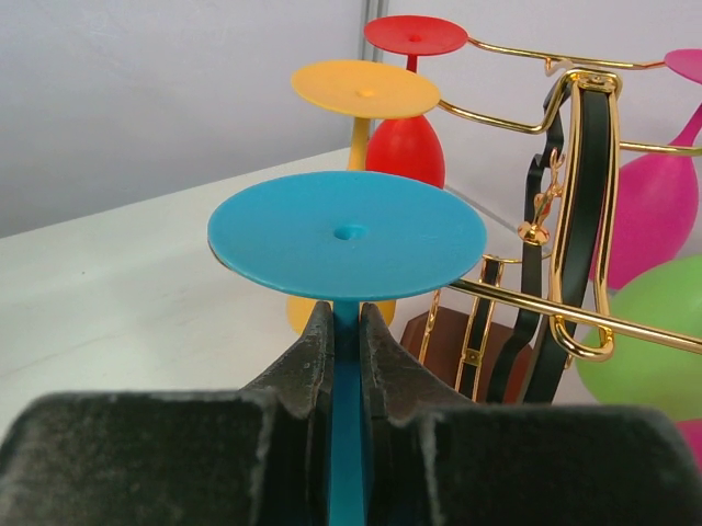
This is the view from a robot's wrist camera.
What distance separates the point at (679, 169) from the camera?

Approximately 30.5 cm.

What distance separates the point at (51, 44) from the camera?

Approximately 49.5 cm.

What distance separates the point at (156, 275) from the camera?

Approximately 48.5 cm.

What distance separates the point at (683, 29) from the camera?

Approximately 40.6 cm.

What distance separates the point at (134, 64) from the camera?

Approximately 55.4 cm.

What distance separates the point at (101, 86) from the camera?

Approximately 54.7 cm.

